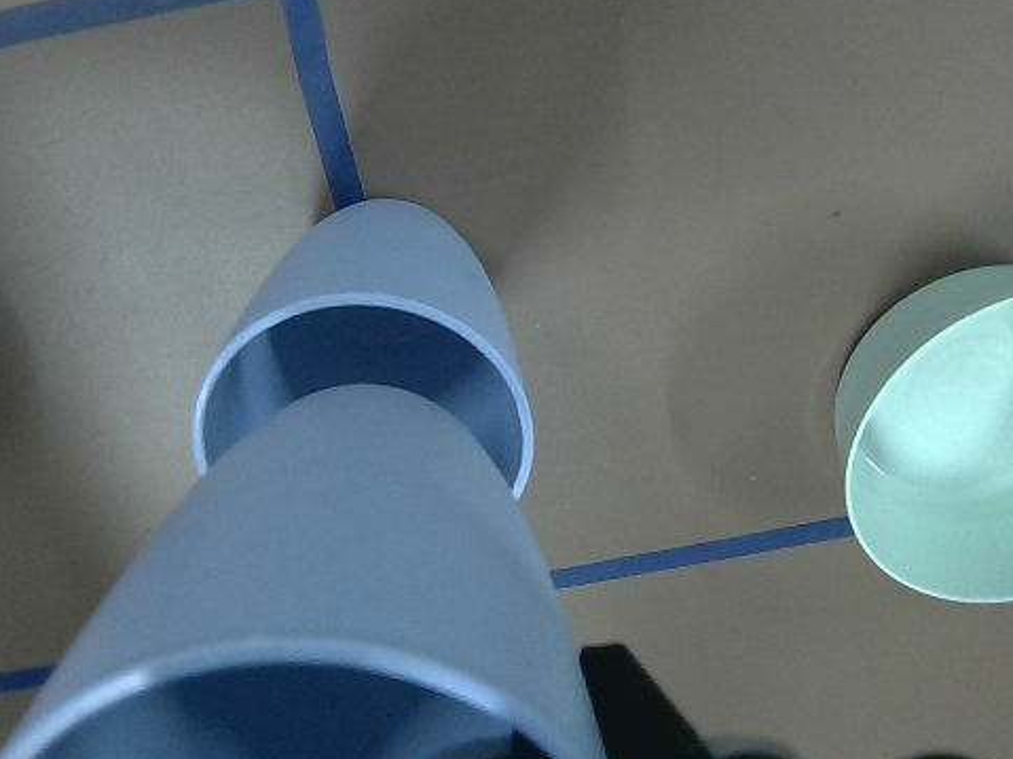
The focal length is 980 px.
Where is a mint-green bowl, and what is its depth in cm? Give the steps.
Position in the image: (1009, 398)
Edges: (1008, 267), (1008, 599)
Size in pixels = 599 − 267 = 332 px
Actual size ≈ 11.5 cm
Depth = focal length × actual size ÷ size in pixels = 980 × 11.5 ÷ 332 = 33.9 cm
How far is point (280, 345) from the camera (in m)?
0.27
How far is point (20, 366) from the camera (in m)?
0.33
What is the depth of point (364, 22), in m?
0.28
